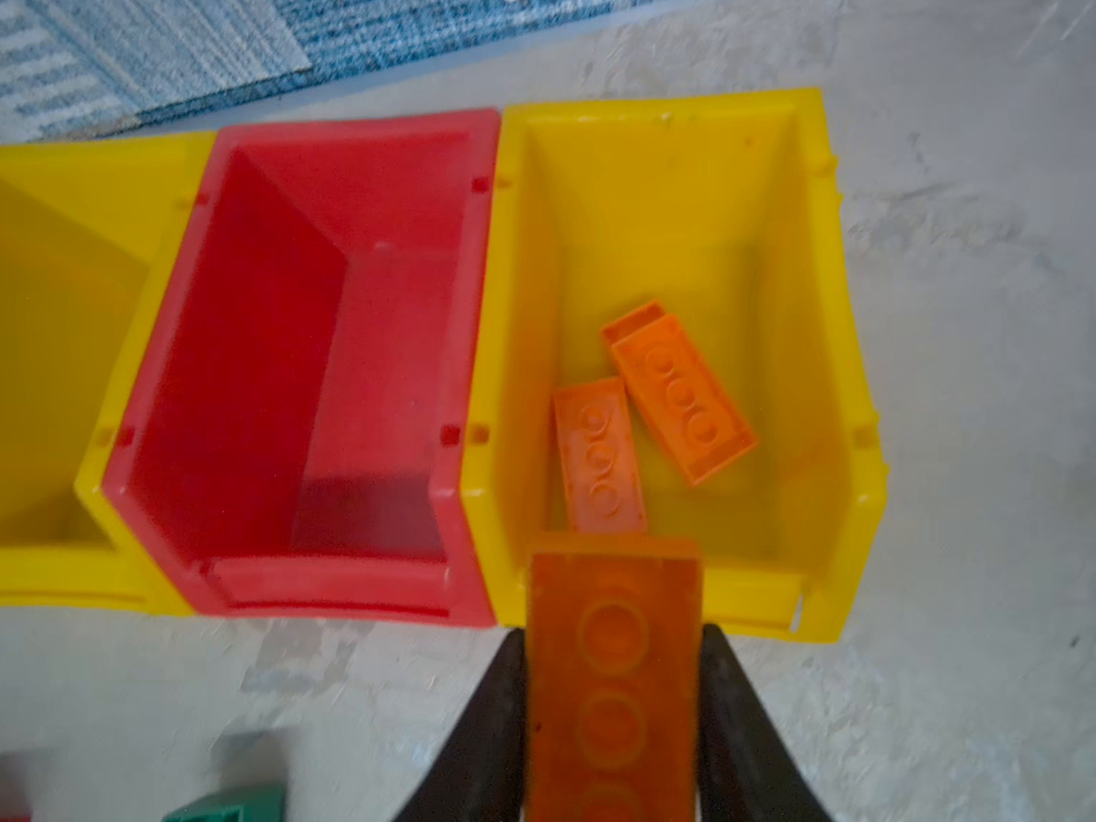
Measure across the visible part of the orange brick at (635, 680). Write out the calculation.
Real size ≈ 2.7 cm
Opposite edges: (529, 679), (699, 682)
Apparent size = √((699 - 529)² + (682 - 679)²) = 170 px
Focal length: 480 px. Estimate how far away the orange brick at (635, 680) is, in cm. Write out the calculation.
Depth = focal length · real size / apparent size = 480 · 2.7 / 170 = 7.6 cm
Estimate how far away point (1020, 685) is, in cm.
18.1
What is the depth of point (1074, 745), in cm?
17.4
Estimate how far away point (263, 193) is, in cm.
20.7
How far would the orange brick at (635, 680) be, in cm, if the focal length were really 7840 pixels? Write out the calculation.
Depth = focal length · real size / apparent size = 7840 · 2.7 / 170 = 124.5 cm
